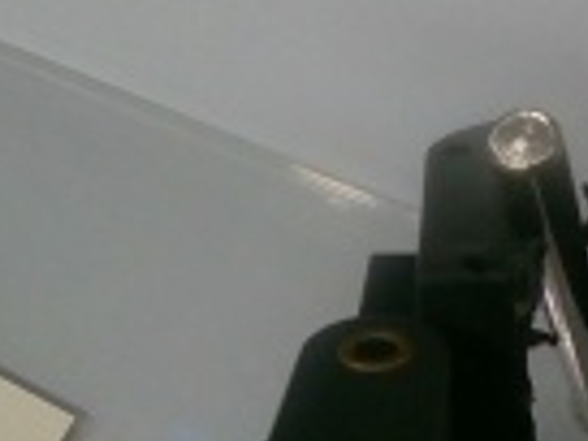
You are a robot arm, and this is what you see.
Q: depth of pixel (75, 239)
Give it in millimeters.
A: Around 183 mm
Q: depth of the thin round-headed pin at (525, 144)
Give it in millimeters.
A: Around 93 mm
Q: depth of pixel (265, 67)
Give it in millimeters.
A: Around 186 mm
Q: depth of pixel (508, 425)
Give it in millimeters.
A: Around 79 mm
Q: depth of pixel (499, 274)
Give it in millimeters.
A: Around 77 mm
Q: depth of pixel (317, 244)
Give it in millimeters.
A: Around 161 mm
